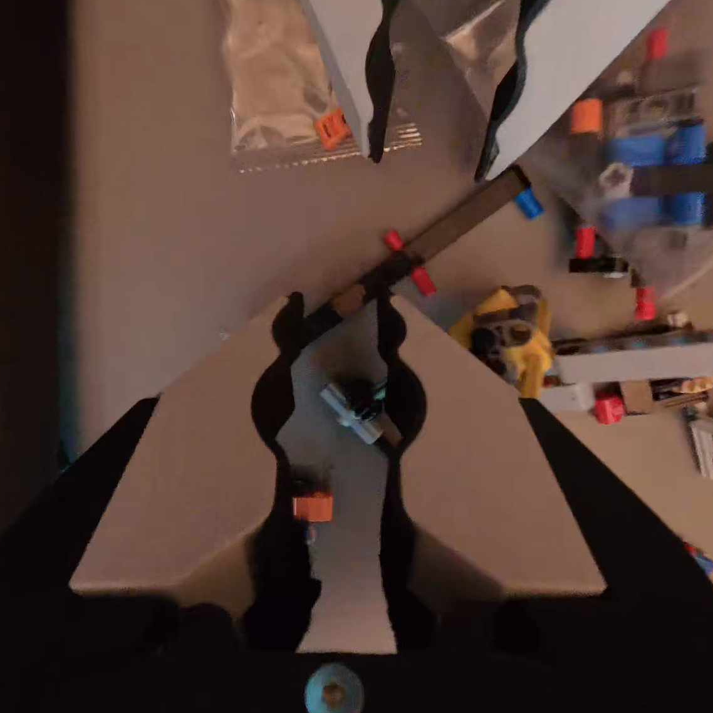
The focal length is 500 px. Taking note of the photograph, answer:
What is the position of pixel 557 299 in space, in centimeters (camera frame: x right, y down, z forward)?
(6.4, -1.8, 16.3)

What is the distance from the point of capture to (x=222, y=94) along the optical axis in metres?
0.164

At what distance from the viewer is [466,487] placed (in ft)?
0.254

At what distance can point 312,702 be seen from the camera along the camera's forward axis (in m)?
0.050

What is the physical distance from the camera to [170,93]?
0.165m

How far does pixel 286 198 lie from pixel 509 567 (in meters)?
0.135

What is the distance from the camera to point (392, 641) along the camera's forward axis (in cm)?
18.3

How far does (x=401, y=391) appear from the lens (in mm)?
104

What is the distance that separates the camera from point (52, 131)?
0.160 meters

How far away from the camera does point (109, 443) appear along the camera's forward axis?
82 millimetres

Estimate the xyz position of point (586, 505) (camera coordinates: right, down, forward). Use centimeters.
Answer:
(3.3, 2.2, 7.6)

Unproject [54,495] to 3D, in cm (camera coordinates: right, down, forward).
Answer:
(-4.5, 2.0, 7.3)

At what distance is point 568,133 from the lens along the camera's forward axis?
0.465ft
